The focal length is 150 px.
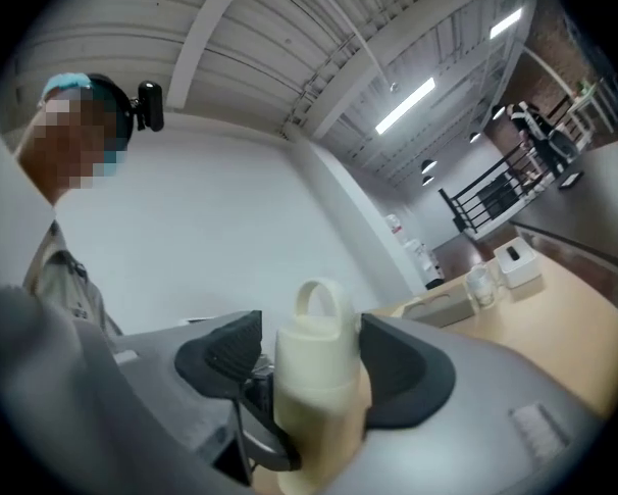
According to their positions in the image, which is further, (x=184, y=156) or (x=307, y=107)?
(x=307, y=107)

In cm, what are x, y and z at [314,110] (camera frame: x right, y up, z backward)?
(7.5, 173.9, -155.2)

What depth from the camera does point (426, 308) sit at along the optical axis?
0.440m

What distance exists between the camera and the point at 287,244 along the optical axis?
98.3 cm

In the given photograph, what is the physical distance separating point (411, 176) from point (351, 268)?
17.983 feet

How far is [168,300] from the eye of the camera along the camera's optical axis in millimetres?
463

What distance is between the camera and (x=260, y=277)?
2.505 feet

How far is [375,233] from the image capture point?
130.3 cm

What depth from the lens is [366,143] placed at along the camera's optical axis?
285.6 cm

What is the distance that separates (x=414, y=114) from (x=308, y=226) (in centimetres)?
384.0

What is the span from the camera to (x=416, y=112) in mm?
2299

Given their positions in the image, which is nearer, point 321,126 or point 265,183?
point 265,183

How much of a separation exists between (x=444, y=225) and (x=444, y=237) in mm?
423

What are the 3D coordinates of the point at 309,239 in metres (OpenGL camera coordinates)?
(0.004, 0.060, -1.132)

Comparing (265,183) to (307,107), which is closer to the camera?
(265,183)

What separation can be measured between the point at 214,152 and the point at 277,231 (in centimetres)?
81.7

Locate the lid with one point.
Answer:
(320, 359)

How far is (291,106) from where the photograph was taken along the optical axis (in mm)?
1465
